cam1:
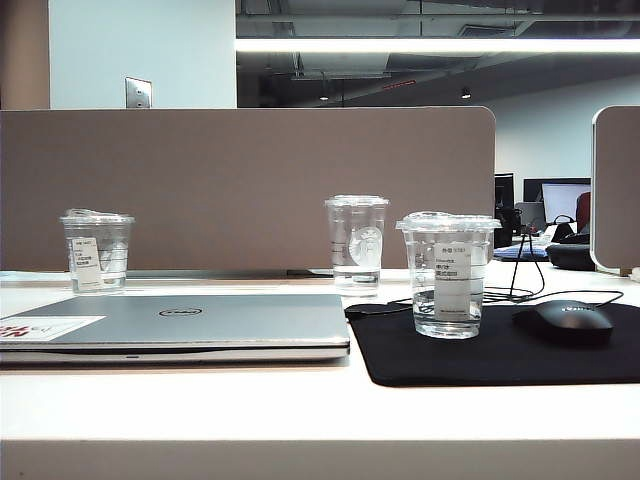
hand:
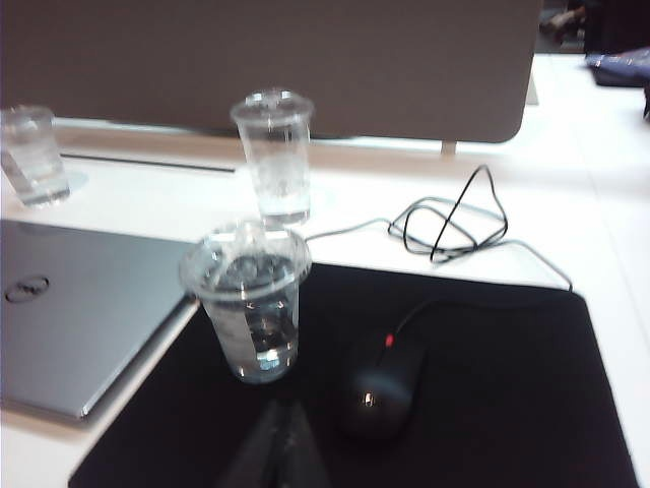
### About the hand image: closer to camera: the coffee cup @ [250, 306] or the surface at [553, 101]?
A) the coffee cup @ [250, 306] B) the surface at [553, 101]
A) the coffee cup @ [250, 306]

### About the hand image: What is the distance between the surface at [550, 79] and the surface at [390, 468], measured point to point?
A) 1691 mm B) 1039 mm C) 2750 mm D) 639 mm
B) 1039 mm

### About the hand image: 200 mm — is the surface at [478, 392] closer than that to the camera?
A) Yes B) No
B) No

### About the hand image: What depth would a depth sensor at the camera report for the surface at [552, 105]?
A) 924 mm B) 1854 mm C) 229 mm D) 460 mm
A) 924 mm

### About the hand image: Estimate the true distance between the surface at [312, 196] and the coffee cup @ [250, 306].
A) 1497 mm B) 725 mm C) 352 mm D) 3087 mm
C) 352 mm

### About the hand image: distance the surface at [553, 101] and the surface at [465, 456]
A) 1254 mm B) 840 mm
B) 840 mm

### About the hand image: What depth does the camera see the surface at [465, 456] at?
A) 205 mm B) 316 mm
B) 316 mm

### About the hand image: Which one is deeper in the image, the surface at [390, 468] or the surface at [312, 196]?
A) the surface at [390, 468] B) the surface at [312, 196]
B) the surface at [312, 196]

